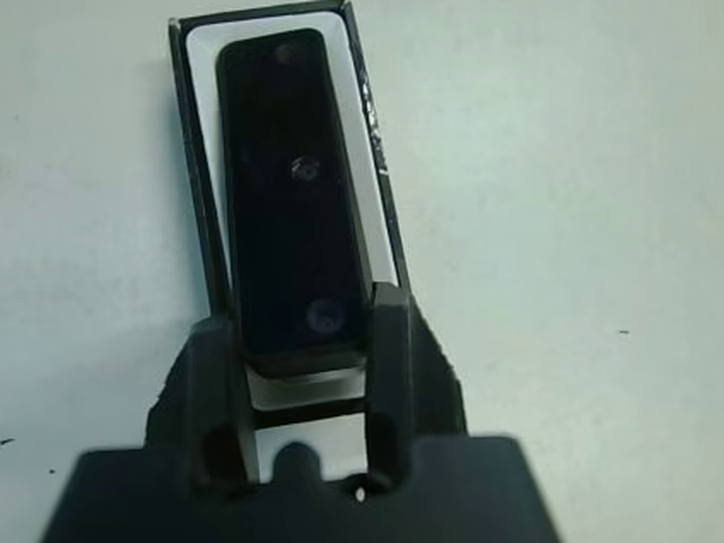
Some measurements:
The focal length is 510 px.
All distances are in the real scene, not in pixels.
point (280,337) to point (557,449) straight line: 8 centimeters
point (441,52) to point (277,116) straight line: 7 centimeters
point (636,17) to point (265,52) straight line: 12 centimeters
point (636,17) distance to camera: 17 centimeters
